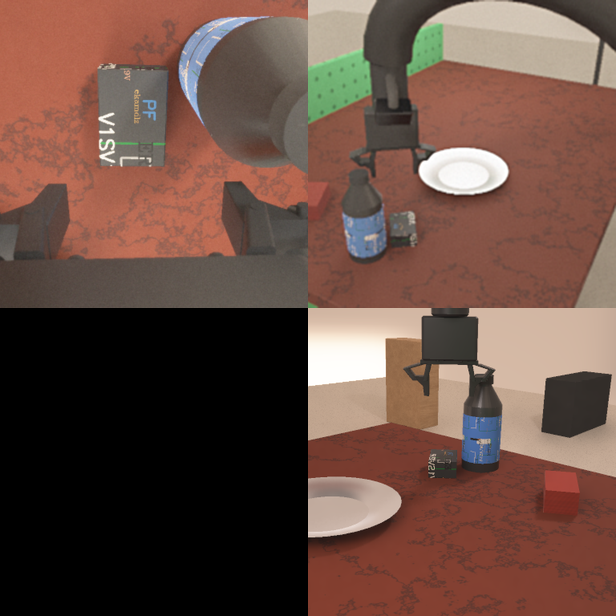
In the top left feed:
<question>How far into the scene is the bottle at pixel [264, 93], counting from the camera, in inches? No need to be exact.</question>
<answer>5</answer>
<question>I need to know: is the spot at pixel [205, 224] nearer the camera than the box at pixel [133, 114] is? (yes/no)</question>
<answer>no</answer>
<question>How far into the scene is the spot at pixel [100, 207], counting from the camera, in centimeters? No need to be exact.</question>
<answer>28</answer>
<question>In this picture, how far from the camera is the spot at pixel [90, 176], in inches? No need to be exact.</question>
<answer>11</answer>
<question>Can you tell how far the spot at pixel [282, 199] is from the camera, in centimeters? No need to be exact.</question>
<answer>28</answer>
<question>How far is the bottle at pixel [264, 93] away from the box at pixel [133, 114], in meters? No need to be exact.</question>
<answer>0.12</answer>
